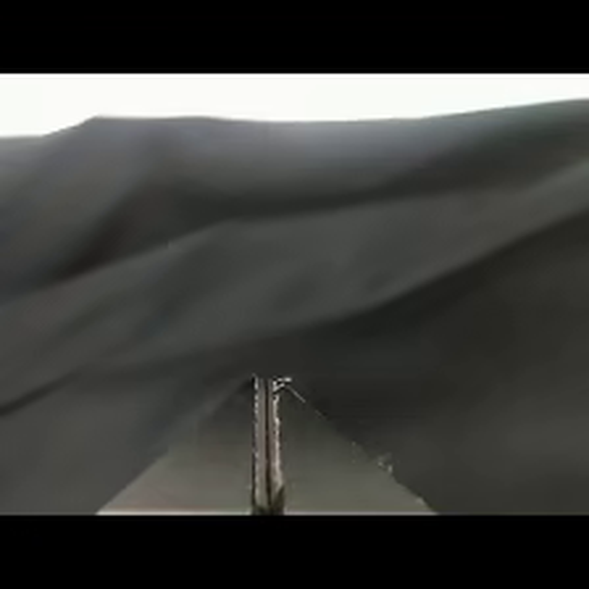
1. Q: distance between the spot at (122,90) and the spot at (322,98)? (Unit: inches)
4in
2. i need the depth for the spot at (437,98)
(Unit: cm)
32cm
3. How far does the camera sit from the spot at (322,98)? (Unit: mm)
283mm
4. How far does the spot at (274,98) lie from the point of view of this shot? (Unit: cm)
27cm
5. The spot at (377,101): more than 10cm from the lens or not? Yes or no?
yes
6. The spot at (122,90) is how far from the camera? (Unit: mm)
231mm
